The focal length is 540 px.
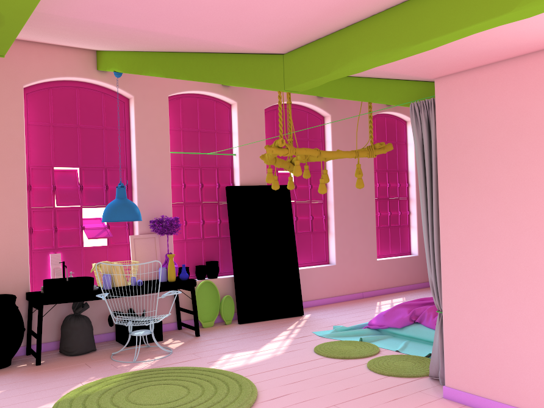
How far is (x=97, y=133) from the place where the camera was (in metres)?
7.92

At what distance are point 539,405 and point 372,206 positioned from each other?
6.72 meters

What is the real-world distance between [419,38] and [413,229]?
8.99 metres

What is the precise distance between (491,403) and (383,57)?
3102mm

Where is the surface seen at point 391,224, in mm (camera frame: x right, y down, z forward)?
(2504, 436, 11336)

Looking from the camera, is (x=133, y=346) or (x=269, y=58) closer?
(x=269, y=58)

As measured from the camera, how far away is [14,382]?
19.3 ft

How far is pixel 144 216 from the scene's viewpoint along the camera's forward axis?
8.04 m

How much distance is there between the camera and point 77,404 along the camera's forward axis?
4956mm

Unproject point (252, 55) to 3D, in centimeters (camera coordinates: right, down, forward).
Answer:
(-15, -120, 437)

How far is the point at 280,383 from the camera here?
553 centimetres

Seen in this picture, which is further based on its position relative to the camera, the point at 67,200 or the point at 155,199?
the point at 155,199

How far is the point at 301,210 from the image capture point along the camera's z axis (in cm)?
1000

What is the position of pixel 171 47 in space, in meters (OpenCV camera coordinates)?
(-0.90, -1.41, 4.87)

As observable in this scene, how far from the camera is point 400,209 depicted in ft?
37.8

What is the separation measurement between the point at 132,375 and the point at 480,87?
449 cm

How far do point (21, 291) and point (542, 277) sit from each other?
612 centimetres

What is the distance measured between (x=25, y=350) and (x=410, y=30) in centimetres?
635

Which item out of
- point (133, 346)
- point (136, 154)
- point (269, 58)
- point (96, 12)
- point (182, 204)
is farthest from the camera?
point (182, 204)

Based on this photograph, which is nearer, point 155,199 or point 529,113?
point 529,113

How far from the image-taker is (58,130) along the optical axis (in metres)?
7.60

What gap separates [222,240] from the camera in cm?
904

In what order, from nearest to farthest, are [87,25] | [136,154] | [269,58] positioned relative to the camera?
[87,25] < [269,58] < [136,154]
